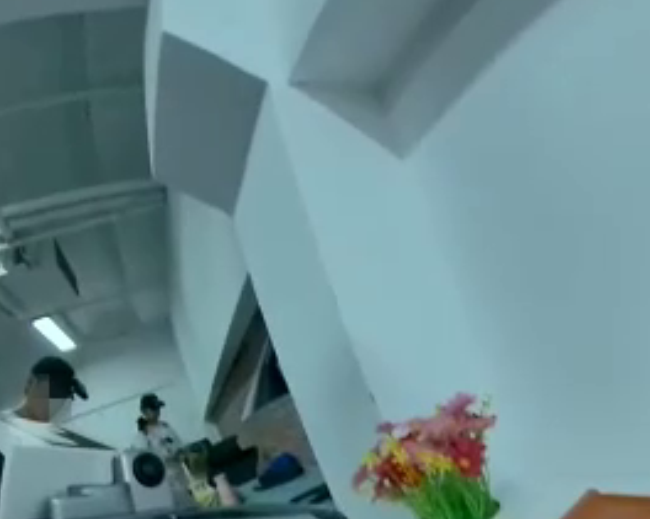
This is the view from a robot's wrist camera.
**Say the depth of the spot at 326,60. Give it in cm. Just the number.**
62

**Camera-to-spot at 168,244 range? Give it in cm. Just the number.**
351

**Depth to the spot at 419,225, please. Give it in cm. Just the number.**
61

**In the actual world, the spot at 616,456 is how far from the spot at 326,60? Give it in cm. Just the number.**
72

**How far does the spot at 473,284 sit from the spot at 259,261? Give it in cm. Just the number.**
46

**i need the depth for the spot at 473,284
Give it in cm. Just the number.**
53

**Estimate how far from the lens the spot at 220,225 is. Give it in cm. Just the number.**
141

